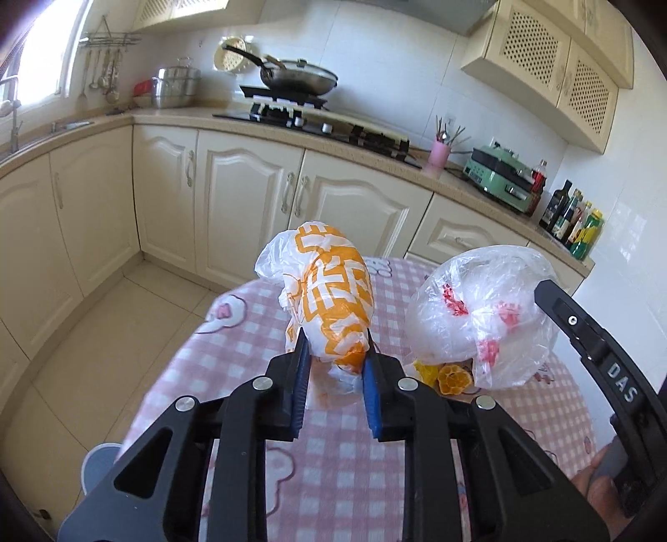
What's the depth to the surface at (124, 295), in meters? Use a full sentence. Along the camera's viewing axis, the surface at (124, 295) is 0.94 m out.
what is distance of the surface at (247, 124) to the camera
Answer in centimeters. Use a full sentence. The camera sees the surface at (247, 124) at a depth of 68 cm.
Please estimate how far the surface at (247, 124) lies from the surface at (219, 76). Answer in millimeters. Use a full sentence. The actual distance between the surface at (247, 124) and the surface at (219, 76) is close to 823 mm.
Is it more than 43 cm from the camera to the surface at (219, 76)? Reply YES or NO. YES
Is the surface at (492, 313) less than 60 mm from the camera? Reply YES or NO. NO
